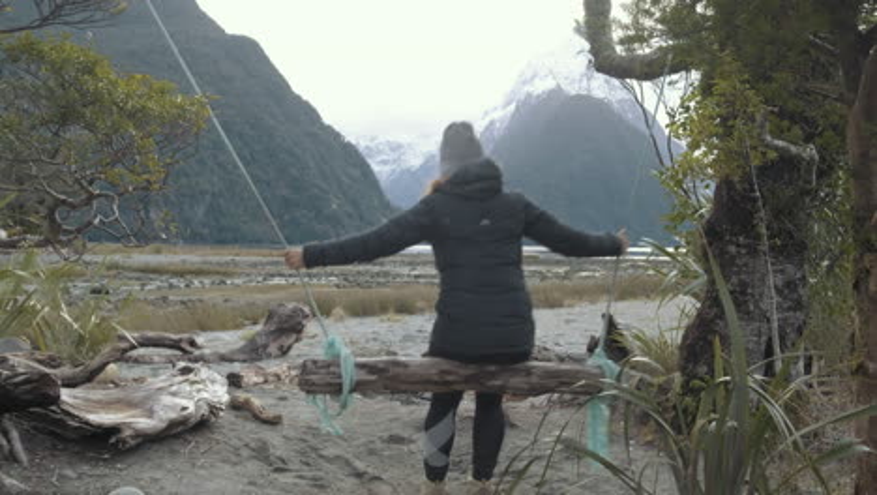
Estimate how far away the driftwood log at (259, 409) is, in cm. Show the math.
Endpoints: (231, 397), (283, 420)
Actual span ≈ 40.8 cm
Apparent span = √((283 - 231)² + (420 - 397)²) = 57 px
Focal length ≈ 760 px
Depth = focal length × actual span / apparent span = 760 × 40.8 / 57 = 544.0 cm
